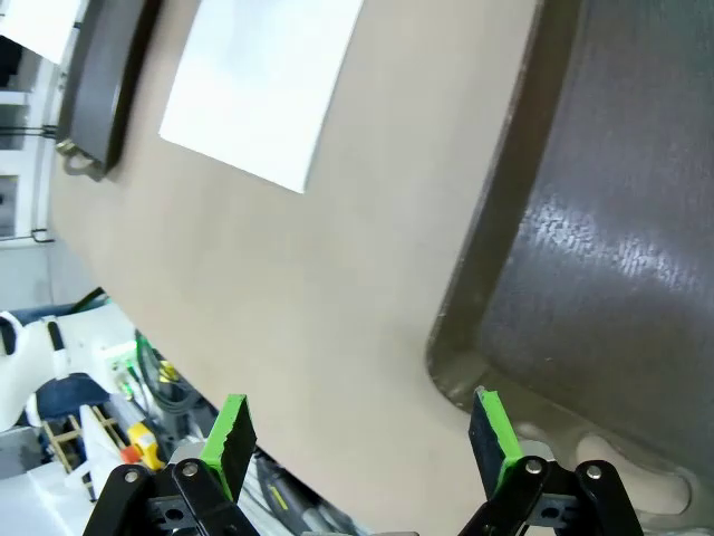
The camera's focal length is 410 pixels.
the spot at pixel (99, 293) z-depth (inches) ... 30.4
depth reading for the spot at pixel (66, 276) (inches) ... 126.5
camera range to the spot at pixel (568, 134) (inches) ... 7.2
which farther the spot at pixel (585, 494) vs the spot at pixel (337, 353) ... spot at pixel (337, 353)
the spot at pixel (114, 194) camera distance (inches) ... 17.9
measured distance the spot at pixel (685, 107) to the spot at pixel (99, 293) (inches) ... 38.8
